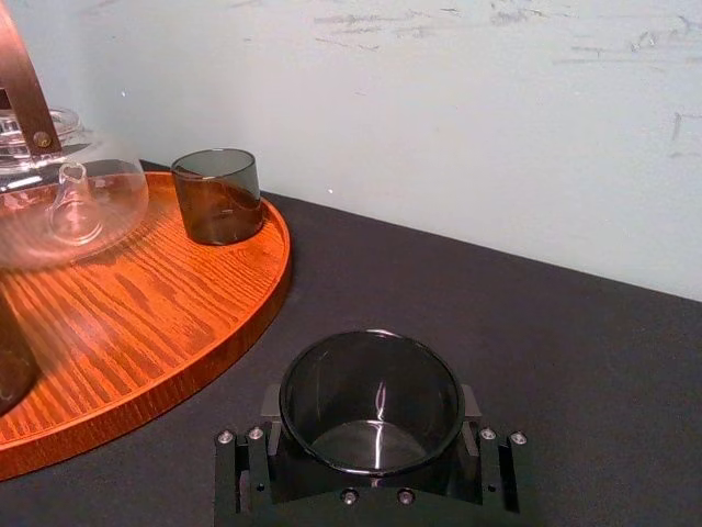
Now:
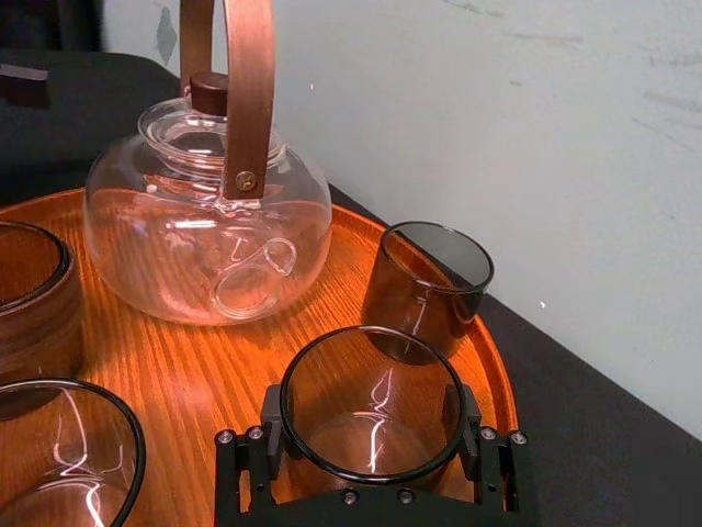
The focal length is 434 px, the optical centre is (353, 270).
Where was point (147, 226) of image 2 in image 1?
out of view
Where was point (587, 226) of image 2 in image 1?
[325, 120]
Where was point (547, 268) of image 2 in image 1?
[319, 161]
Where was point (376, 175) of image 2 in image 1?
[193, 144]
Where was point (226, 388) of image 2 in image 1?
[83, 291]
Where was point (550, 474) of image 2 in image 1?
[324, 273]
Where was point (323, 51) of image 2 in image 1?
[117, 61]
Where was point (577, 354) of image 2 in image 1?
[360, 214]
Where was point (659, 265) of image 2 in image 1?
[370, 127]
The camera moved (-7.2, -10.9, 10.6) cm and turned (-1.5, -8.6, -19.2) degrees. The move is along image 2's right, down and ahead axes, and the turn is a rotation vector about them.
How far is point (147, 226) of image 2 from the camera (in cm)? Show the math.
In image 1: out of view, so can't triangulate
Depth ≈ 21.9 cm
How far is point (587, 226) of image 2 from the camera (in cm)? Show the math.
In image 1: (325, 120)
Lens distortion: small
Corrected for the turn = (325, 120) rotated by (1.5, 8.6, 19.2) degrees = (443, 116)
Disparity in x = 443 − 587 = -144 px
Pixels from centre = 443 − 353 = 90 px
Depth = (focal length × move right − pixels from centre × move ahead) ÷ disparity = (434 × (-7.2) − 90 × 10.6) ÷ (-144) = (-3124.8 − 954) ÷ (-144) = -4078.8 ÷ (-144) = 28.3 cm
